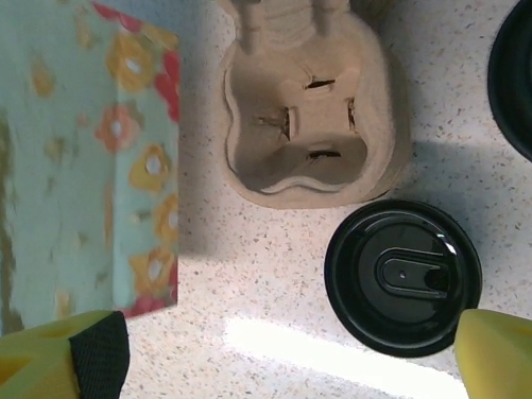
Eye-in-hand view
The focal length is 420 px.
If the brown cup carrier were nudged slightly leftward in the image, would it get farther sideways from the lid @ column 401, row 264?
Yes
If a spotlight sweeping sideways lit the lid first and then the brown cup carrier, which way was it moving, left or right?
Left
